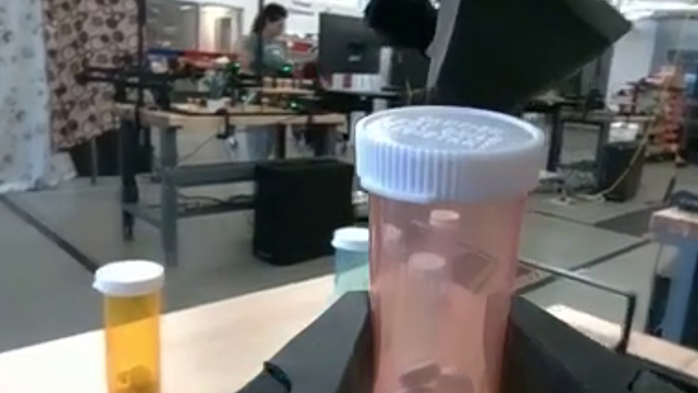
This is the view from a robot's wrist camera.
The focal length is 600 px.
Seen from the camera, the pink bottle at (x=437, y=325) lies at a depth of 0.09 m.
From the viewpoint of this photo, the point at (x=41, y=32) is 4.07 m away.
Relative to the camera, the point at (x=202, y=36) sits at a depth of 4.45 m.
The direct distance between the pink bottle at (x=437, y=325) and the point at (x=223, y=173) works out to 3.21 m.
The direct distance between the point at (x=41, y=32) and the point at (x=147, y=247) works out to 1.72 m.
From where the picture was taken, the point at (x=319, y=180) is about 3.33 m away.
Between the point at (x=73, y=225) and the point at (x=223, y=173), the nearer to the camera turns out to be the point at (x=223, y=173).
The image puts the point at (x=147, y=247) at a depth of 3.47 m.
